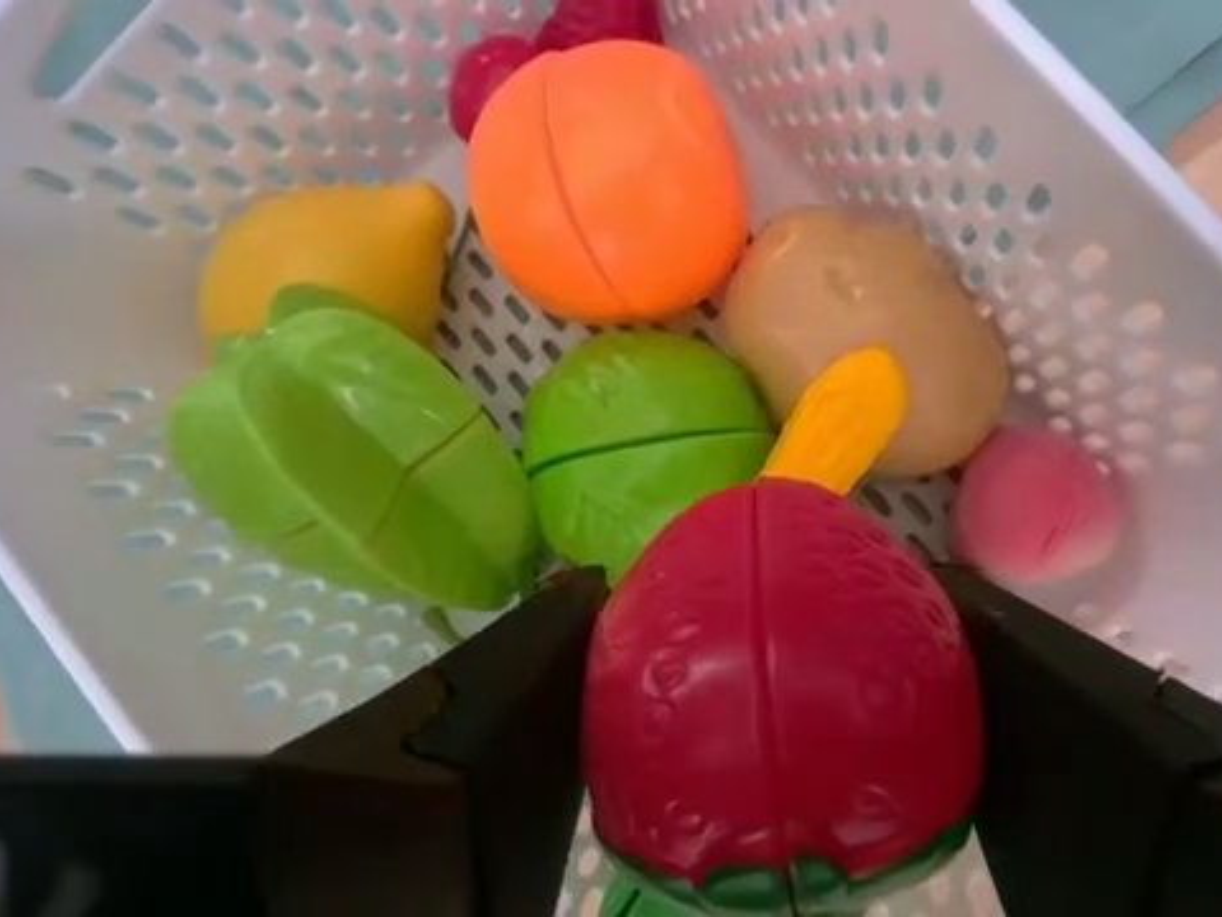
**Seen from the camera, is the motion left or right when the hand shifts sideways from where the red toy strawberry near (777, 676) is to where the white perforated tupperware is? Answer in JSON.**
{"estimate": "right"}

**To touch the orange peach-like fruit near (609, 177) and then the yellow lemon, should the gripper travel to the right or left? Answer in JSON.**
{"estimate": "left"}

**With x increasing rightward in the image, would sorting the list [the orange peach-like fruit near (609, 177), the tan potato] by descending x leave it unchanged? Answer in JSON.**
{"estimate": "no"}

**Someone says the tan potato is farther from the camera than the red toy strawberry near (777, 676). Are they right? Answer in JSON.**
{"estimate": "yes"}

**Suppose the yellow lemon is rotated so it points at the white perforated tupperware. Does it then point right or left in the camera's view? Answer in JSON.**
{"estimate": "right"}

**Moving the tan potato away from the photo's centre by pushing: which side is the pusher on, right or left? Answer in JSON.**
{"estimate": "left"}

